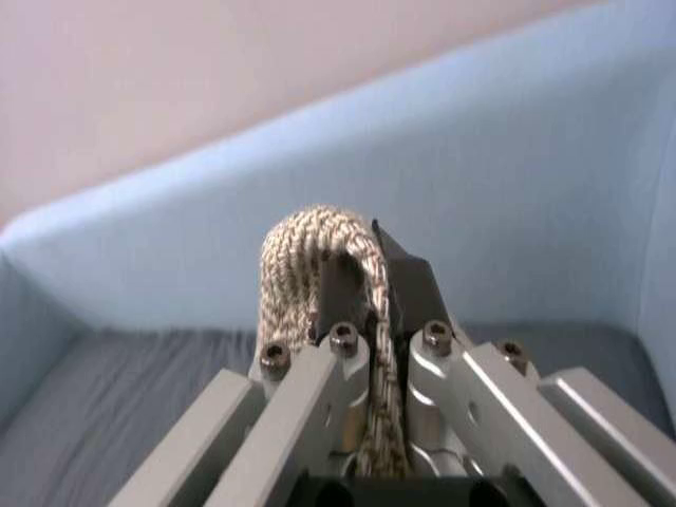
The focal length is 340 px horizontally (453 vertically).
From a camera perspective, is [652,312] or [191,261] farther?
[191,261]

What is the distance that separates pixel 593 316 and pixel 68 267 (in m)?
1.455

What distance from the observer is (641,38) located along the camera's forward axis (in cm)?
40.3

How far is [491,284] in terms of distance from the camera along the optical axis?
2.034 ft

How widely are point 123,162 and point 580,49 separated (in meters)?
1.080

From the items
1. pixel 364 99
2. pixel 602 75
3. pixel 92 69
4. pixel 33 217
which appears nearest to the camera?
pixel 602 75

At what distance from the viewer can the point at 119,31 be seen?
2.479 ft

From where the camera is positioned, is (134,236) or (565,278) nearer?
(565,278)

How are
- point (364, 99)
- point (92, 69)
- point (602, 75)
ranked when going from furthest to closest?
point (92, 69), point (364, 99), point (602, 75)

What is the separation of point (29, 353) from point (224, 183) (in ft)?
3.553

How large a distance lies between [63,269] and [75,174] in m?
0.262

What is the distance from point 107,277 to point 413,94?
1.032 meters

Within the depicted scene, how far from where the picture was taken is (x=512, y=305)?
62.7cm

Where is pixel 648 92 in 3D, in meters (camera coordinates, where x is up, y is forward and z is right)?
(0.146, 0.408, 0.377)

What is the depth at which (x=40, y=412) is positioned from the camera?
1.111 meters

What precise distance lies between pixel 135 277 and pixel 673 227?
1187 mm

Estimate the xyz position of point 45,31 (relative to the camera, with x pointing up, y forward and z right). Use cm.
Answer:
(39.9, 81.2, -68.8)

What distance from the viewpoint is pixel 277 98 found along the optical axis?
73.7cm

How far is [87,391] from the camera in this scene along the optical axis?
3.504 feet

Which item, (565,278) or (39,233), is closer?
(565,278)

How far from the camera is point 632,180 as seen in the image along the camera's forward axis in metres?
0.458

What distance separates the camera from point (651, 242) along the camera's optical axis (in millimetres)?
468

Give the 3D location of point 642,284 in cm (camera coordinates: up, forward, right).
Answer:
(-3.4, 50.4, 45.9)
